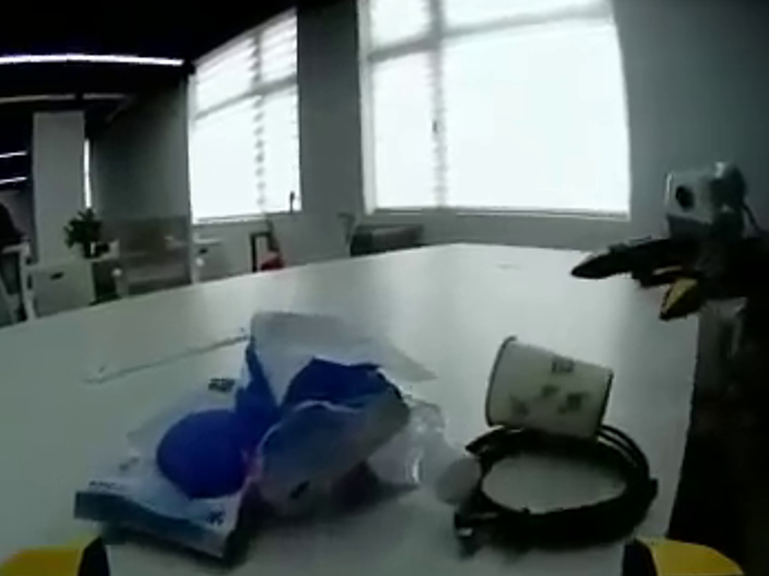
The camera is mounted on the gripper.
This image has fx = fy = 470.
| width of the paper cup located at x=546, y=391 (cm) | 5.3 |
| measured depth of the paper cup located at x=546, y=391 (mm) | 308 |
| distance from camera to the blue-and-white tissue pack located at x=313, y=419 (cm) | 24.5 |
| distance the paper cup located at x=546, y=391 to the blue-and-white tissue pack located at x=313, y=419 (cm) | 16.3 |
